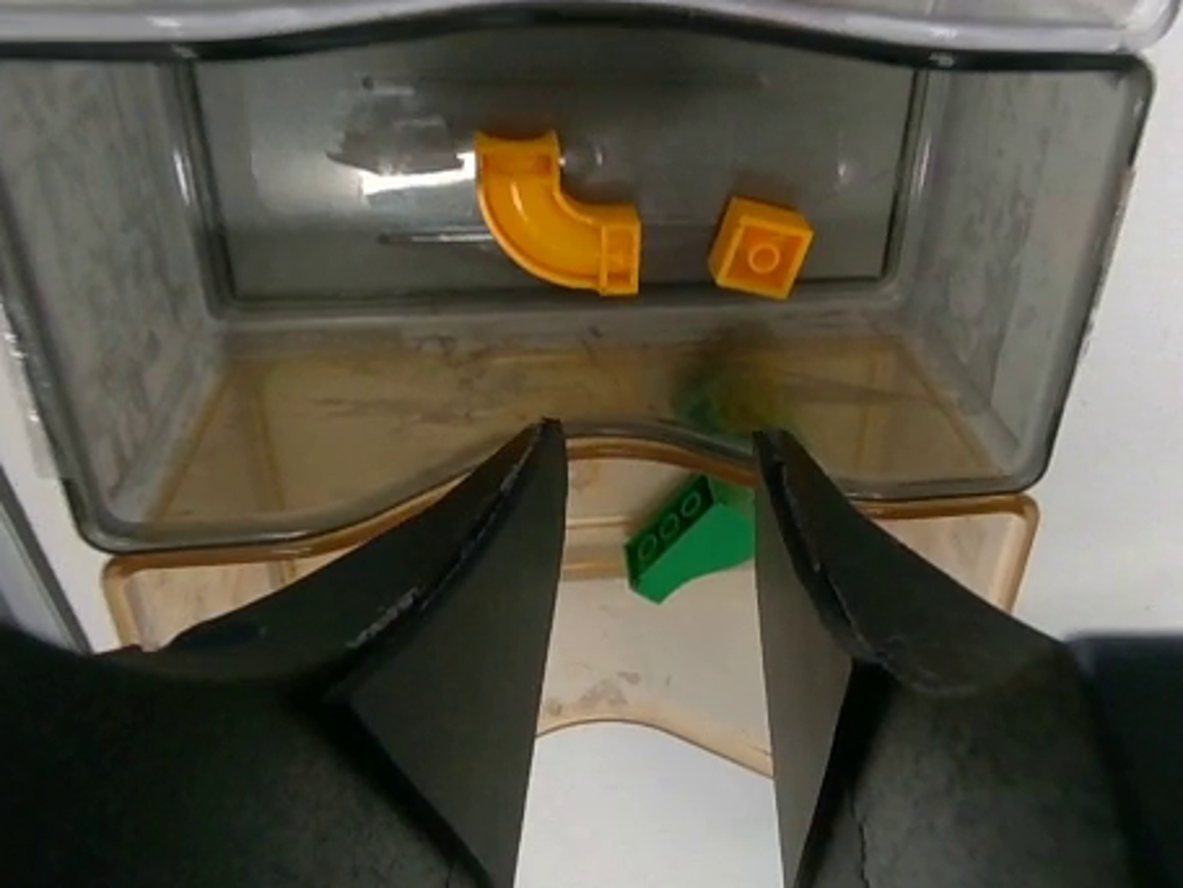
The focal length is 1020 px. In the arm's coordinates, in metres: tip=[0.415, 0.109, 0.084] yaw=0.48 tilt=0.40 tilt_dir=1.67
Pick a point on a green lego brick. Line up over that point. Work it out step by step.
Green lego brick: pixel (696, 538)
Where the gripper would land: (621, 259)
Error right in the image ≈ 0.015 m
Error up in the image ≈ -0.071 m
Image right, in the arm's axes = (cos(yaw), sin(yaw)) = (cos(0.48), sin(0.48)) = (0.887, 0.462)
Image up, in the arm's axes = (-sin(yaw), cos(yaw)) = (-0.462, 0.887)
Move = error right × image right + error up × image up = 0.015 × (0.887, 0.462) + (-0.071) × (-0.462, 0.887) = (0.046, -0.056) m
Goal = tip + move = (0.415, 0.109) + (0.046, -0.056) = (0.461, 0.053) m
Length of the move = √(0.046² + (-0.056)²) = 0.072 m
Lined up before moving (within 0.02 m)? 0.072 ≥ 0.02, so no
